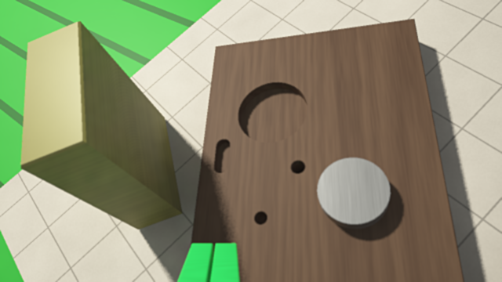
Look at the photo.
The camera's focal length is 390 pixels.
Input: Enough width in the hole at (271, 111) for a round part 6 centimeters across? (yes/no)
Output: No
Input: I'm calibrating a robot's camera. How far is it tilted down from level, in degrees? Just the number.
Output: 58
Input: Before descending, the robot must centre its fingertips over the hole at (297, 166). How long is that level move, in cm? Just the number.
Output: 6
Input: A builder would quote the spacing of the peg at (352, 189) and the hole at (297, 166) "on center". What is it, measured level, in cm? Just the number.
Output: 3
